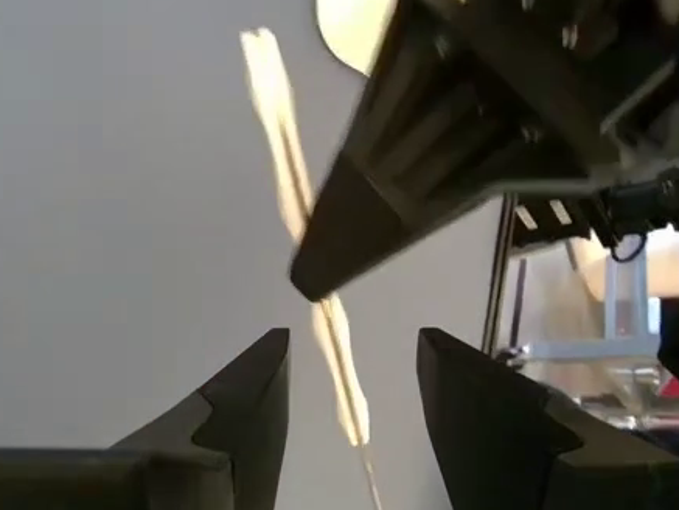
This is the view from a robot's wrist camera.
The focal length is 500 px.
What's the depth to the point at <586, 271>, in mm?

2902 millimetres

Okay, the point at <308, 176> versus the point at <87, 275>: which one's closer to the camera?

The point at <87, 275>

Length of the straight line joining the point at <179, 92> and the point at <586, 271>, in mm?

3042 millimetres

How much extra depth does the point at <179, 92> have over the point at <70, 109>, in mm?

41 millimetres

